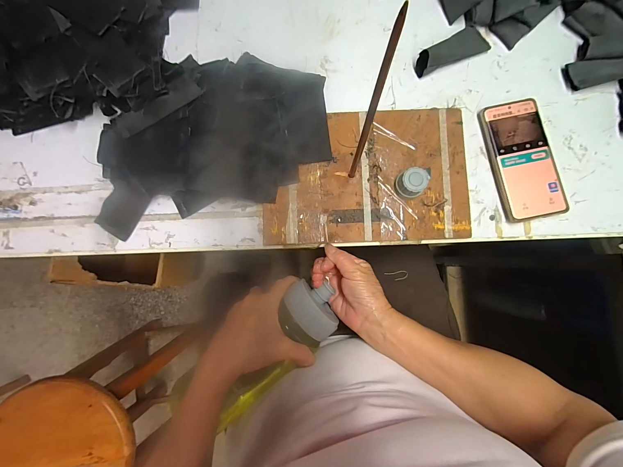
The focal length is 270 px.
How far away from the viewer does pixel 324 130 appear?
0.361 m

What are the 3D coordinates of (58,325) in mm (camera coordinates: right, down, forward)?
(-1050, 382, 1123)

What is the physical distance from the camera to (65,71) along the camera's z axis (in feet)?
1.075

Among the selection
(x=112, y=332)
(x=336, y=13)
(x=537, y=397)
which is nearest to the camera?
(x=537, y=397)

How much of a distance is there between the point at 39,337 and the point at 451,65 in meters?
1.673

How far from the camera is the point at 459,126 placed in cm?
36.7

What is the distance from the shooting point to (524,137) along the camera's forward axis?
1.181 feet

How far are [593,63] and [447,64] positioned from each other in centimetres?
19.2

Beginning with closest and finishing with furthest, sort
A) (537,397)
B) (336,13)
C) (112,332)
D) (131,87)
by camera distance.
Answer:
(537,397) < (131,87) < (336,13) < (112,332)

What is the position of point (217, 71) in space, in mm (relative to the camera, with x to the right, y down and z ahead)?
(-133, -229, 381)

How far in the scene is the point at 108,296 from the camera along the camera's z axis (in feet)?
3.620

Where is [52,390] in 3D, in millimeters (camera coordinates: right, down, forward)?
(-487, 296, 509)

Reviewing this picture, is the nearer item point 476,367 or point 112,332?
point 476,367

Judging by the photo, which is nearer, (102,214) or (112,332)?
(102,214)

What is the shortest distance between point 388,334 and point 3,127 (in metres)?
0.586

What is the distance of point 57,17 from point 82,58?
0.171 ft

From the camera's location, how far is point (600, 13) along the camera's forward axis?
357mm

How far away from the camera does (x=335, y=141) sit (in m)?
0.365

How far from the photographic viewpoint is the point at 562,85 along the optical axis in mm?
380

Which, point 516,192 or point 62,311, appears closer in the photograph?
point 516,192

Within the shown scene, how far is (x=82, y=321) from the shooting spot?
3.651 feet

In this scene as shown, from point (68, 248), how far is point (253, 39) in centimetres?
39.2

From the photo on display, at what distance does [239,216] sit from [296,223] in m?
0.080
